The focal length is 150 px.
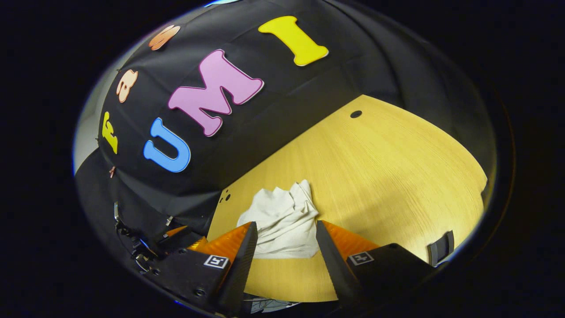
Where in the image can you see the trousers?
(282,218)

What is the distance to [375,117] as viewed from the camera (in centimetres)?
42.2

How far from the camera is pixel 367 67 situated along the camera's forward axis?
450mm

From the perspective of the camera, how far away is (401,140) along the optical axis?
0.285m

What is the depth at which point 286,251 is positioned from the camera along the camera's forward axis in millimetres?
308

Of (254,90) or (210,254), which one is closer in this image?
(210,254)

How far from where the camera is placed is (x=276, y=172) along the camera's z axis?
2.172 feet

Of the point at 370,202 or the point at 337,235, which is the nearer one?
the point at 337,235

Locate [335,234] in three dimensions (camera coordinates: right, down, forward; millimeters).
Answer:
(46, 72, 103)

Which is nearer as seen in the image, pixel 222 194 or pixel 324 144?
pixel 324 144

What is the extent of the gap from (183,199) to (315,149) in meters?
0.928

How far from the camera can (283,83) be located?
20.47 inches

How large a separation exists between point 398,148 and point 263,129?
0.569 metres

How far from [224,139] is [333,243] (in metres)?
0.678

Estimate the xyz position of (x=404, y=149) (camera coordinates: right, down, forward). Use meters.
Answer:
(0.313, -0.039, 0.264)

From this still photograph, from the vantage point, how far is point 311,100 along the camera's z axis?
1.959ft

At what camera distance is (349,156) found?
1.336 ft

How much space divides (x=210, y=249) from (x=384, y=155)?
0.409 metres
